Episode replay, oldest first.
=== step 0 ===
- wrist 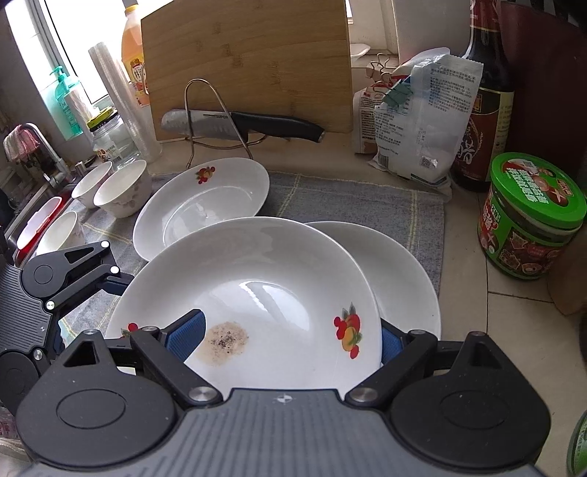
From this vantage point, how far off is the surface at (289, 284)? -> 162mm or so.
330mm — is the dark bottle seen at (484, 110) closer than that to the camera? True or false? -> true
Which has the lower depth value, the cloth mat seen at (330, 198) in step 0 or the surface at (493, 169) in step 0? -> The surface at (493, 169) in step 0 is closer.
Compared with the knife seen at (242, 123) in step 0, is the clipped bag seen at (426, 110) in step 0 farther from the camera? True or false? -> false
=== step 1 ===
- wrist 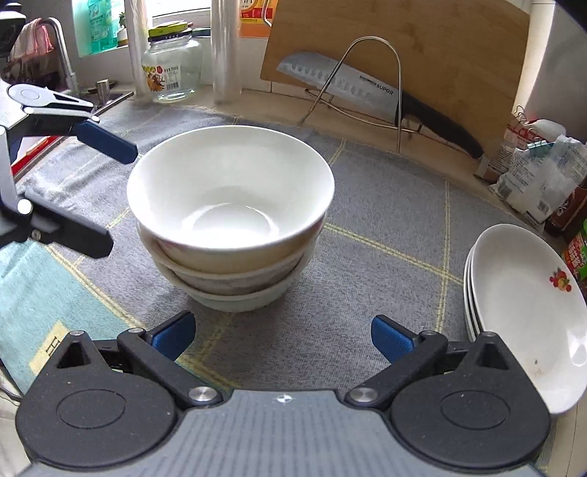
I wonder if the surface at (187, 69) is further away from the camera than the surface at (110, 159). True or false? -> true
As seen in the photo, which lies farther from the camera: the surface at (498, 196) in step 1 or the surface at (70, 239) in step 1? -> That would be the surface at (498, 196) in step 1.
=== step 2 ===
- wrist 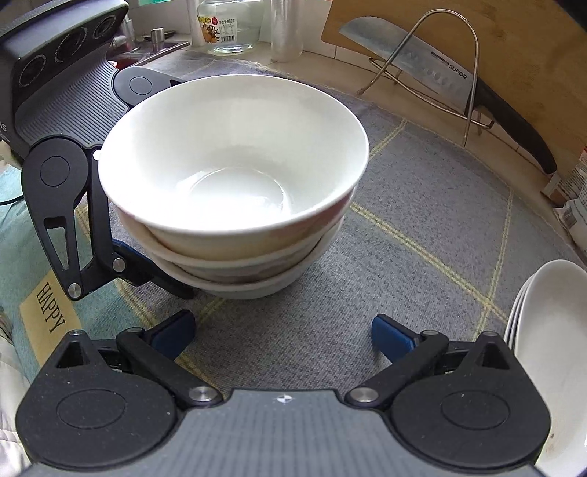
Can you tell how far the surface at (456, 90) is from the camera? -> It's roughly 211mm from the lens.
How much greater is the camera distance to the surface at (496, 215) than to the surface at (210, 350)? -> I'd say 58mm.
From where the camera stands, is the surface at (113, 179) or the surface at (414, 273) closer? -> The surface at (113, 179) sits closer.
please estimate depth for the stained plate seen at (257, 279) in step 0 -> Looks like 172mm.
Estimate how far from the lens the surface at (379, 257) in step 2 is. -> About 174mm.
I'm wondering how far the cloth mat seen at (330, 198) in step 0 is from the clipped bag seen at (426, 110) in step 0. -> Roughly 148mm in a straight line.
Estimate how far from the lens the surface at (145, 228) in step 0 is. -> Looks like 317mm.
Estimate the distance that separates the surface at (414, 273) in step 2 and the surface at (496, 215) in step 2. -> I get 129mm.
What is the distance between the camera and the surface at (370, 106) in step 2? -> 276mm, roughly.
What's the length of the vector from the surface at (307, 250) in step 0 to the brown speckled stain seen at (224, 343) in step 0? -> I get 75mm.
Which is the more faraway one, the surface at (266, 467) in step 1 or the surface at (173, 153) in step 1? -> Probably the surface at (173, 153) in step 1.
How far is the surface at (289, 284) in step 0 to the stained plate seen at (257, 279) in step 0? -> That's roughly 23mm.
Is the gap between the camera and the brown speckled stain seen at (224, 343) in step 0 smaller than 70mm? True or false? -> false
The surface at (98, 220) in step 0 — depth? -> Around 415mm.
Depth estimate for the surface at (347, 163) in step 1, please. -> About 303mm.
